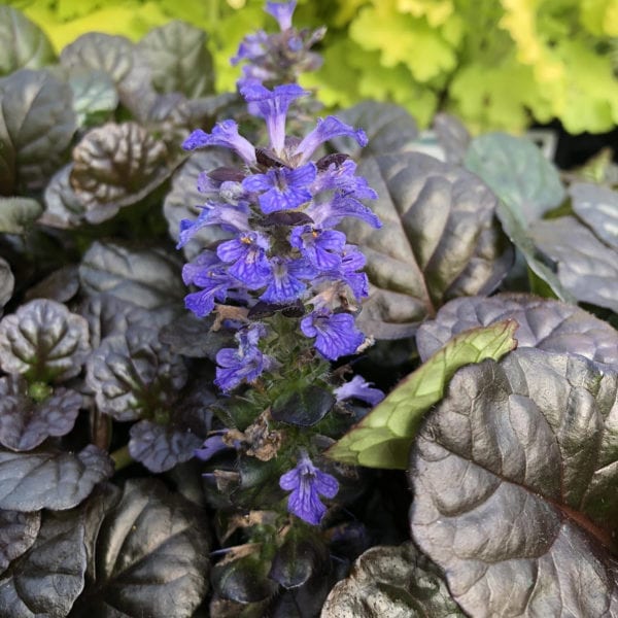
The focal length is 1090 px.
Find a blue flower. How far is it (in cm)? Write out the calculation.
Position in the image: (282, 187)
Edges: (245, 190), (314, 179)
Apparent size = √((314 - 245)² + (190 - 179)²) = 70 px
True size ≈ 1.3 cm
Distance from the camera = focal length × true size / apparent size = 1090 × 1.3 / 70 = 20.2 cm
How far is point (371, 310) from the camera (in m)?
0.269
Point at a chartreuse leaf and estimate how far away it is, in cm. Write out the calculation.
Position in the image: (417, 400)
Edges: (343, 461), (510, 319)
Apparent size = √((510 - 343)² + (461 - 319)²) = 219 px
True size ≈ 4.3 cm
Distance from the camera = focal length × true size / apparent size = 1090 × 4.3 / 219 = 21.4 cm
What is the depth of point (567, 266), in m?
0.280
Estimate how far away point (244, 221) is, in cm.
21.6
